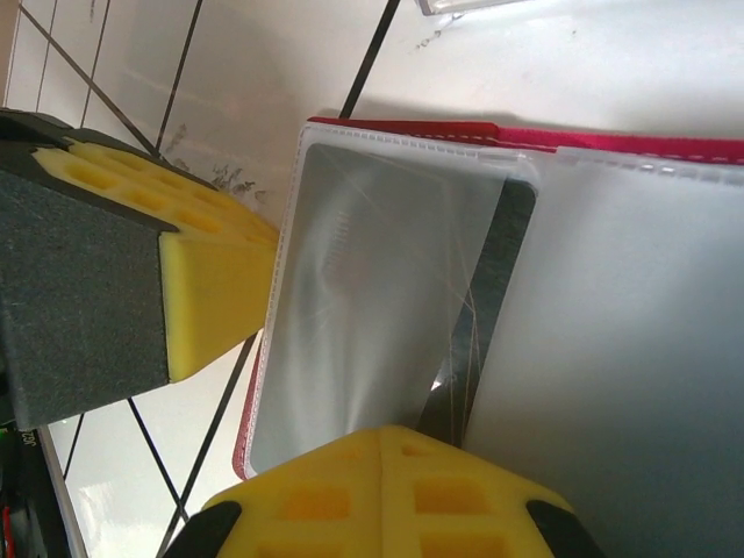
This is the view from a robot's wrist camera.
Operator: How much more must the gripper move forward for its fingers to be level with the pockets at (372, 279)? Roughly is fine. Tell me briefly.
Robot: Around 1 inch forward.
Operator: distance gripper fingertips→the holder at (581, 138)? Roughly is fine. Tell me briefly.
Robot: 3 inches.
Operator: In the wrist camera image, does the gripper need to move up or down to point straight at the dark strip at (495, 279)? Answer in a sentence.
Robot: Head up to aim at the dark strip at (495, 279).
Operator: vertical offset, wrist-cam image, gripper line to the pockets at (372, 279)
Roughly is fine. Tell me briefly.
Robot: Approximately 1 inch up.
Operator: How far away from the viewer does the dark strip at (495, 279) sit? Roughly is fine. Tell me briefly.
Robot: About 3 inches from the camera.
